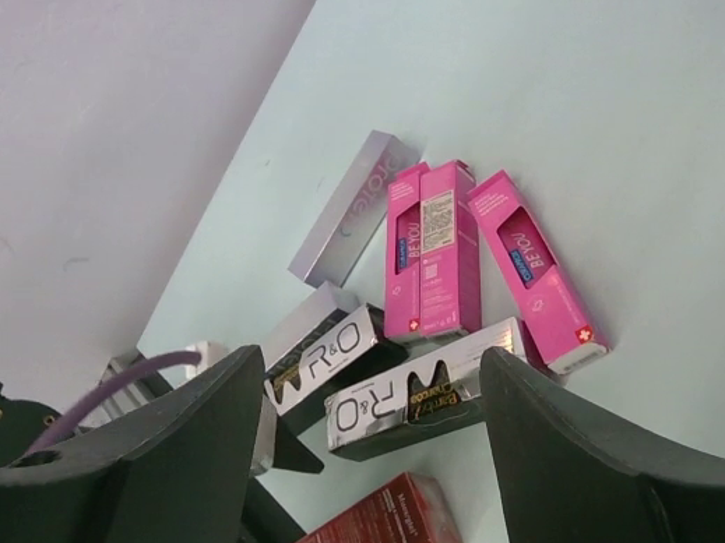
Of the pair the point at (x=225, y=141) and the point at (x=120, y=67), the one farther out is the point at (x=225, y=141).
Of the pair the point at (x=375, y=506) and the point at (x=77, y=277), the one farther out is the point at (x=77, y=277).
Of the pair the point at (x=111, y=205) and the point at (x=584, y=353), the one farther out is the point at (x=111, y=205).
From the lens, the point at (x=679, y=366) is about 0.33 meters away.
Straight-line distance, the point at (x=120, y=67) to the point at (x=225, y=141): 0.18 meters.
